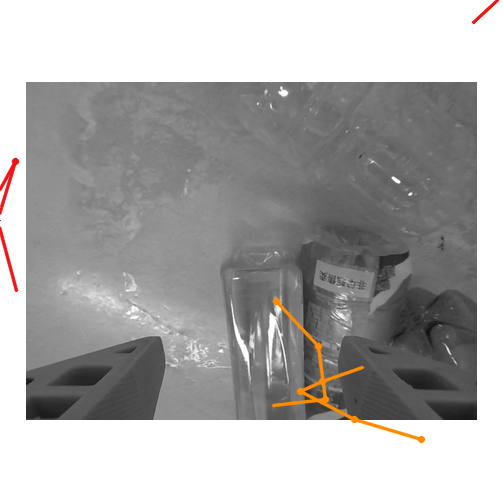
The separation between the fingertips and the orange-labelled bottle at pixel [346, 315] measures 7 cm.
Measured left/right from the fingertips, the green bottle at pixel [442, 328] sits 11 cm right.
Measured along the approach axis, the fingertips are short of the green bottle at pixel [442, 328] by 5 cm.
